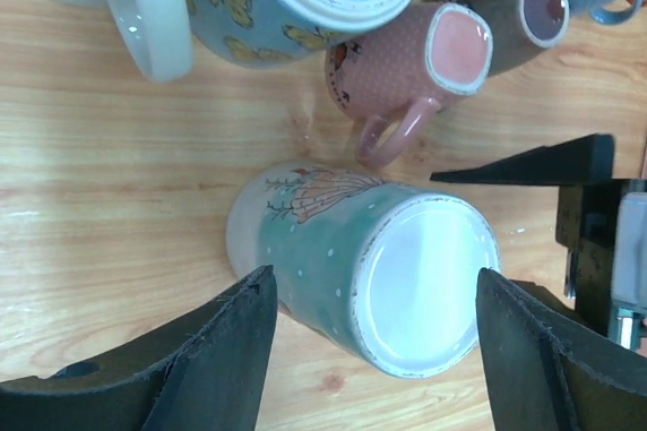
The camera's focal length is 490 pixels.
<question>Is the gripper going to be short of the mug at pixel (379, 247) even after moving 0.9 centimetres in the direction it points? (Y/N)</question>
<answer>Y</answer>
